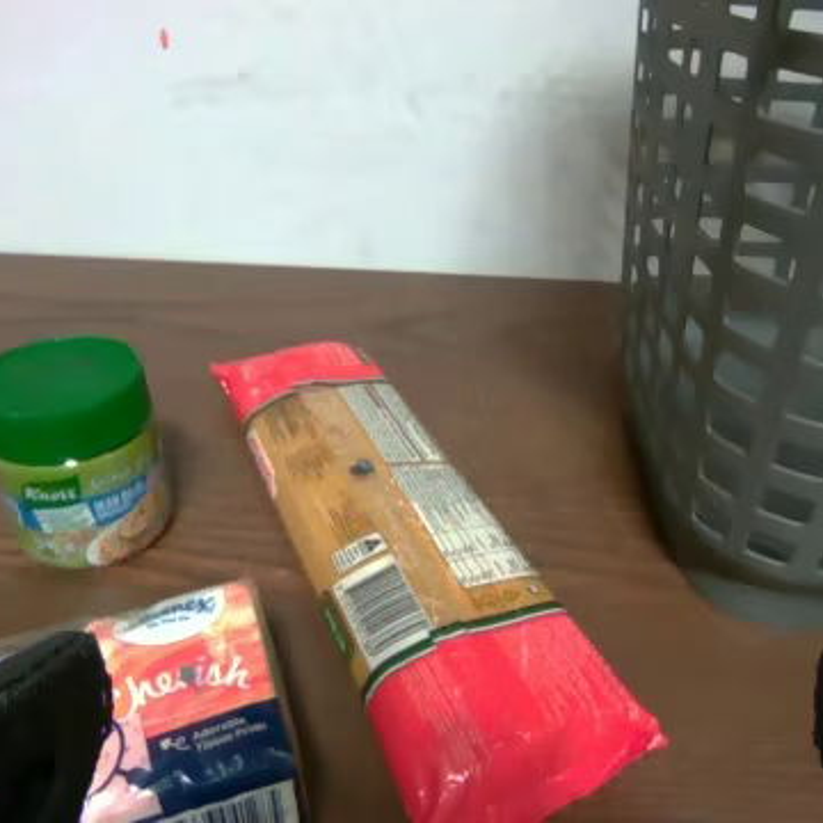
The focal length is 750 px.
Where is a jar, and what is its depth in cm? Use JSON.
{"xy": [58, 392], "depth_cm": 29.1}
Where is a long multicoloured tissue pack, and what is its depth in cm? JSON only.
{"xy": [200, 764], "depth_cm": 20.0}
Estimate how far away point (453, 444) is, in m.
0.417
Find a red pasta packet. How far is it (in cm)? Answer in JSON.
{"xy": [510, 721], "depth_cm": 23.9}
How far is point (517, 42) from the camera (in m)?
0.525
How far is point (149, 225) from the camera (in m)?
0.598
